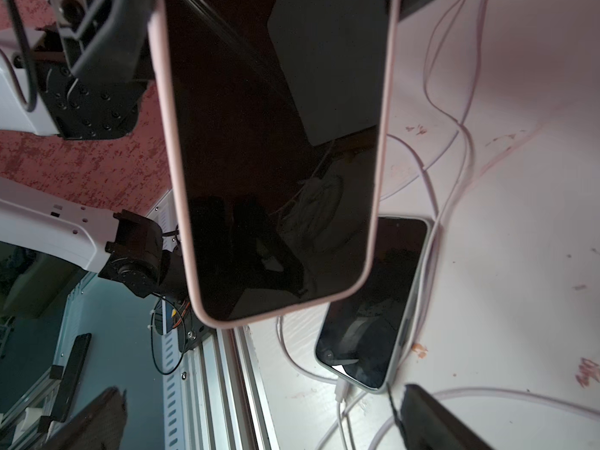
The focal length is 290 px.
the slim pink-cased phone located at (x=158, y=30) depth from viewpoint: 0.074 metres
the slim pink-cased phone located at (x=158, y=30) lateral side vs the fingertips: left
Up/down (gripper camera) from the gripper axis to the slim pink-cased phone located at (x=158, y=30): up
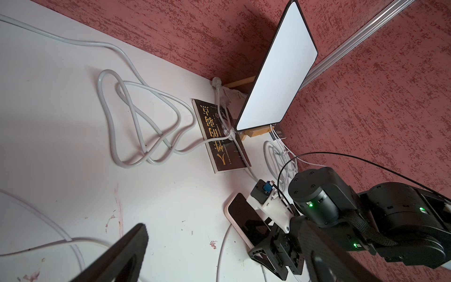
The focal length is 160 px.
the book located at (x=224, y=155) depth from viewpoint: 0.418 metres
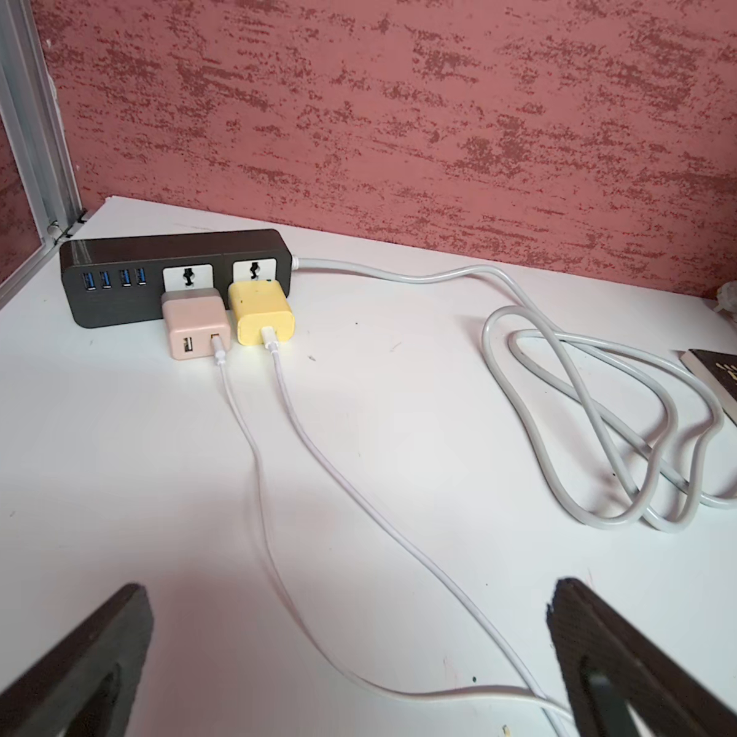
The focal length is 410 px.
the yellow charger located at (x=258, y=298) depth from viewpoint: 0.311 metres
